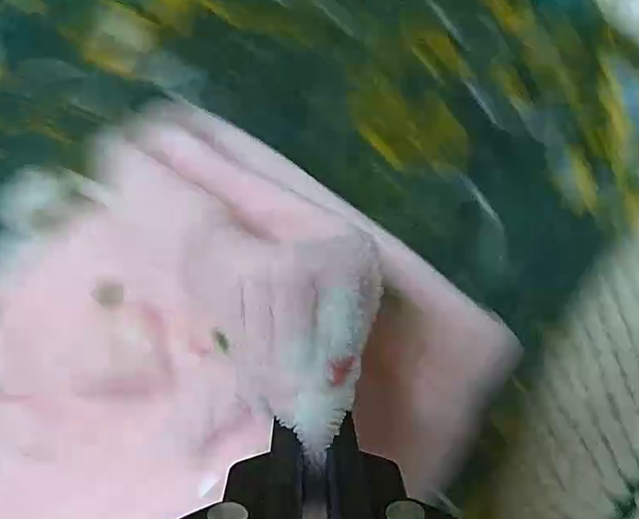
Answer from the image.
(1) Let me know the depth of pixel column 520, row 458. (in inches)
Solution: It's 8.0 in away.
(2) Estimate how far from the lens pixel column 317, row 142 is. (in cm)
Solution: That's 21.1 cm.
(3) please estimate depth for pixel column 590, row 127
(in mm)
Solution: It's about 190 mm away.
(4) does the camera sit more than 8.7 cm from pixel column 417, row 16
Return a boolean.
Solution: True
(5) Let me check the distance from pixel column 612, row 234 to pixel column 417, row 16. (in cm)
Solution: My estimate is 12.6 cm.
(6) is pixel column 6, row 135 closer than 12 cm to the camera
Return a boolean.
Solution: False
